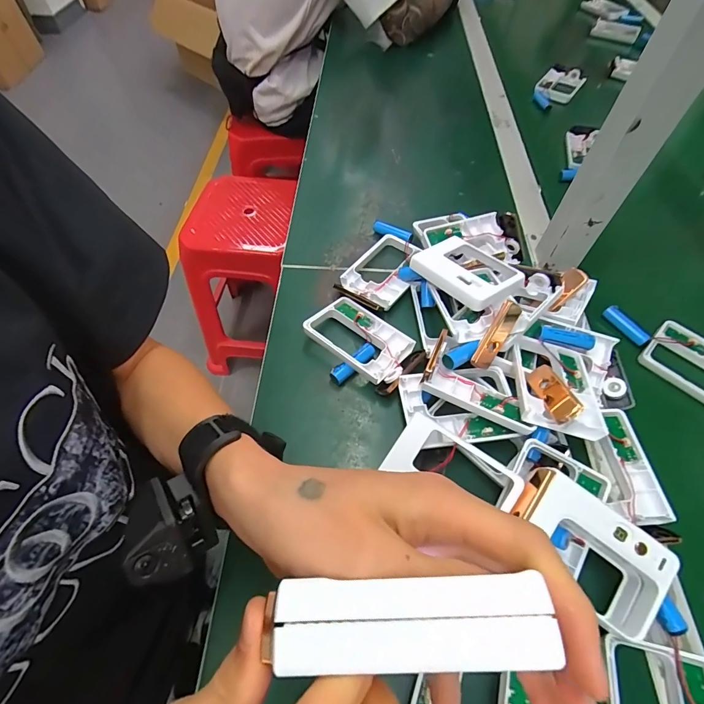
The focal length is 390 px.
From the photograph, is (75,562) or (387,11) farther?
(387,11)

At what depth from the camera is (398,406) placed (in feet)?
1.179

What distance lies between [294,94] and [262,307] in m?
0.639

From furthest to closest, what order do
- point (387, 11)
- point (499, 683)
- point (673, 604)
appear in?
point (387, 11) > point (673, 604) > point (499, 683)

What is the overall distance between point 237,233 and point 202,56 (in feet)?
5.204

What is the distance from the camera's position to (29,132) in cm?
22.4

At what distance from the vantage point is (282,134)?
1.091 meters

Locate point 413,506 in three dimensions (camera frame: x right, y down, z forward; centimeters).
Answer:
(2.5, 6.4, 16.0)

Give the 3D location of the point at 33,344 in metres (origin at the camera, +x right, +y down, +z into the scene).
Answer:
(-0.167, -0.004, 0.203)

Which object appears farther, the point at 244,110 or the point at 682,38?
the point at 244,110

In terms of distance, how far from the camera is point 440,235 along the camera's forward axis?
1.405 ft

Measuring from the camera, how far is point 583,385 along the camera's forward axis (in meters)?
0.335

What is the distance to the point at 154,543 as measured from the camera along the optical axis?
0.633ft

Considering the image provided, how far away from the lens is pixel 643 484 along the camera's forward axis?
315 mm

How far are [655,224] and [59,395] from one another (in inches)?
33.41

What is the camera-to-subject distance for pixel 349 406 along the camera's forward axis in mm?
360

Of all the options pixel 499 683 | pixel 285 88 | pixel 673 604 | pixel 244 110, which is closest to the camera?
pixel 499 683

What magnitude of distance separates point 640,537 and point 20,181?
42.5cm

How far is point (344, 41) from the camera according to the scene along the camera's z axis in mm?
893

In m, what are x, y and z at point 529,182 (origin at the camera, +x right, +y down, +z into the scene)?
(0.263, -0.251, 0.573)

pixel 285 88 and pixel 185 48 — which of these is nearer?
pixel 285 88

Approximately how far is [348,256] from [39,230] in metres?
0.305

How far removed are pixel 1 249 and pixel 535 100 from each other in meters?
0.793
